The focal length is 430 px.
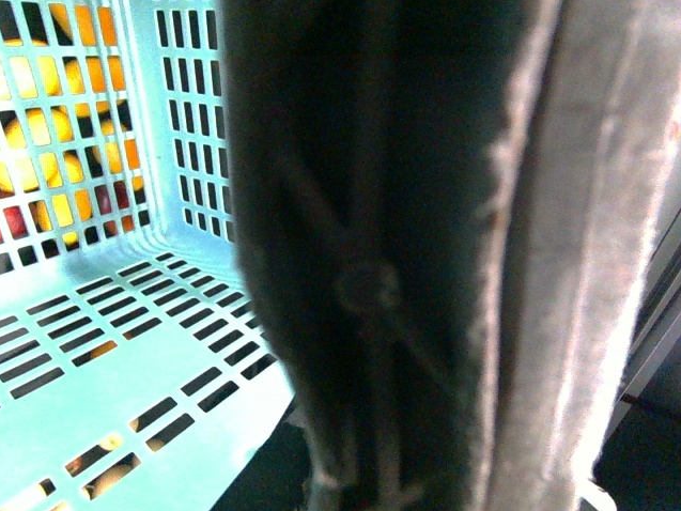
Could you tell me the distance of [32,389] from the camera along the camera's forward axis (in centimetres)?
21.0

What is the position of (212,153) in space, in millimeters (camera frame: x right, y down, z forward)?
(-93, -74, 309)

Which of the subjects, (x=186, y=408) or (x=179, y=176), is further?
(x=179, y=176)

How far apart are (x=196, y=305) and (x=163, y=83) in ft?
0.516

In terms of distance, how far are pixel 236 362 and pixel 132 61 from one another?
215 millimetres

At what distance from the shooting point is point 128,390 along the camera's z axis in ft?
0.708

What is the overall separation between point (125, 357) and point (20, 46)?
0.185 metres

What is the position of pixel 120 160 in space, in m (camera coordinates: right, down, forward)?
(-0.157, -0.067, 0.303)

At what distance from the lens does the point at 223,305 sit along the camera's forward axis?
281 millimetres

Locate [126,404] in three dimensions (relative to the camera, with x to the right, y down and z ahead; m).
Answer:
(-0.106, 0.074, 0.208)

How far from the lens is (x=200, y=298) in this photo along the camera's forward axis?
285mm

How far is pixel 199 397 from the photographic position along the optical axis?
214 mm

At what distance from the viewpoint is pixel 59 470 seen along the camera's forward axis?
0.177m

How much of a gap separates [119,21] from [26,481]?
265 millimetres

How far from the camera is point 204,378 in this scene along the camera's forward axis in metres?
0.226

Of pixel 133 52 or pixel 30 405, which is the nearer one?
pixel 30 405

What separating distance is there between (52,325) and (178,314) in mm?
72

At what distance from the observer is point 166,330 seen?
254 millimetres

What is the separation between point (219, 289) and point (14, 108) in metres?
0.159

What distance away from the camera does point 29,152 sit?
25.7 centimetres
